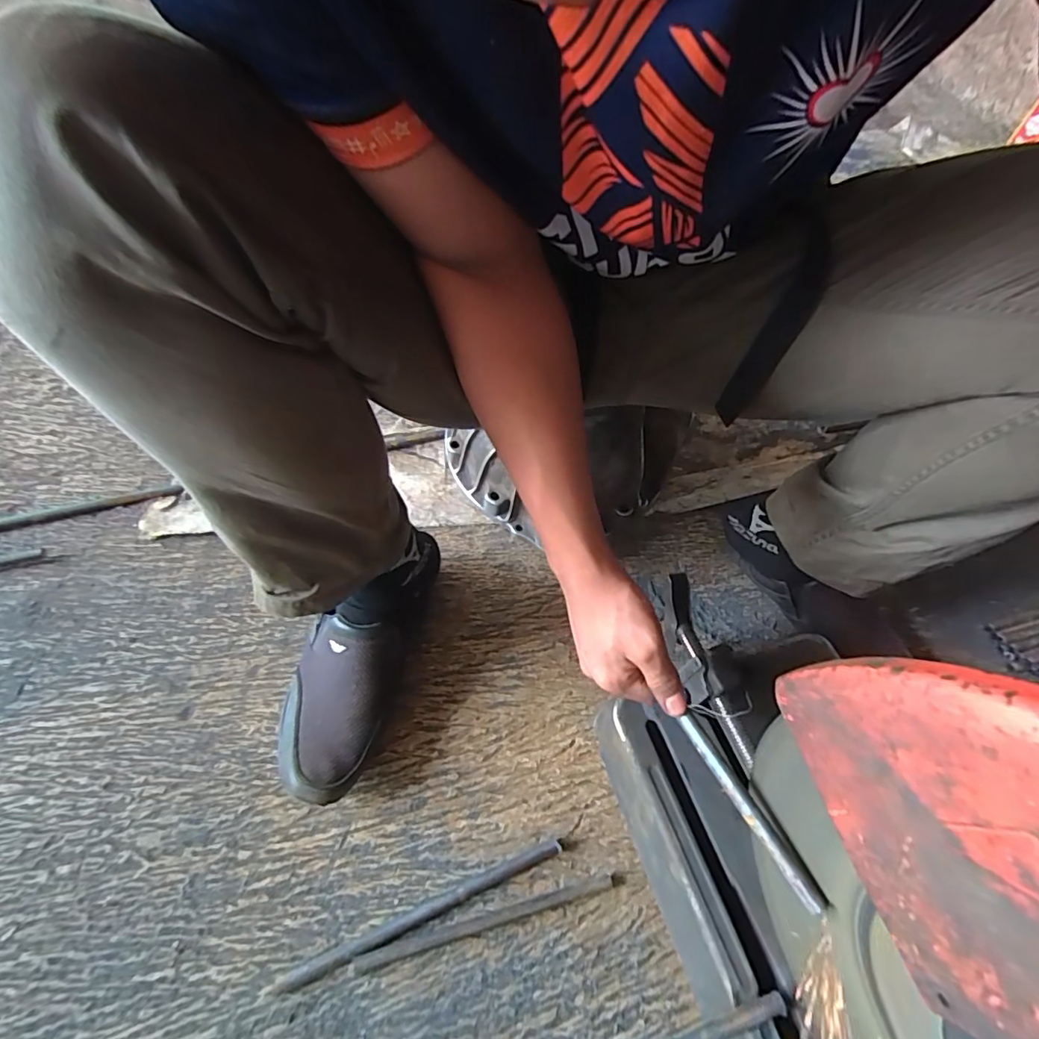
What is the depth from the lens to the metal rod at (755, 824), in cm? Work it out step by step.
Opposite edges: (684, 714), (824, 914)
Real size across the line of sight ≈ 15.7 cm
Size in the image = √((824 − 684)² + (914 − 714)²) = 244 px
Focal length ≈ 500 px
Distance = focal length × real size ÷ size in the image = 500 × 15.7 ÷ 244 = 32.2 cm
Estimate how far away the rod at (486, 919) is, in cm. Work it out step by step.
Opposite edges: (354, 966), (618, 876)
Real size across the line of sight ≈ 23.8 cm
Size in the image = √((618 − 354)² + (966 − 876)²) = 279 px
Distance = focal length × real size ÷ size in the image = 500 × 23.8 ÷ 279 = 42.7 cm
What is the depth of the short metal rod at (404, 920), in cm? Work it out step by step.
Opposite edges: (268, 992), (563, 842)
Real size across the line of sight ≈ 28.1 cm
Size in the image = √((563 − 268)² + (992 − 842)²) = 331 px
Distance = focal length × real size ÷ size in the image = 500 × 28.1 ÷ 331 = 42.4 cm
